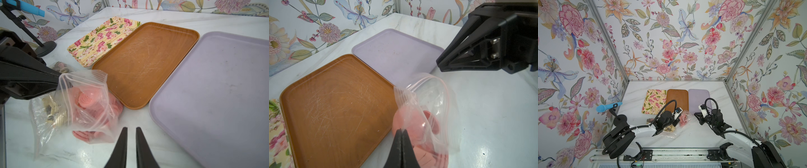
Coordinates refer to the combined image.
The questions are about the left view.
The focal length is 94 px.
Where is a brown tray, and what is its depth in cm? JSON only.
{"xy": [145, 62], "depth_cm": 28.3}
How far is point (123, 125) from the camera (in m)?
0.198
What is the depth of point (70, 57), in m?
0.402
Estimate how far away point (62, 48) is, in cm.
47.2
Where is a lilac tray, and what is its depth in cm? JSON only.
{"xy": [218, 87], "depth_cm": 19.5}
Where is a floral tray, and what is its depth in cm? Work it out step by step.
Location: (102, 41)
Edge pixels: (75, 59), (129, 19)
Size in the image = √((129 - 75)² + (59 - 19)²) = 67 px
True size ≈ 29.9 cm
Depth = focal length · true size / size in the image = 94 · 29.9 / 67 = 41.9 cm
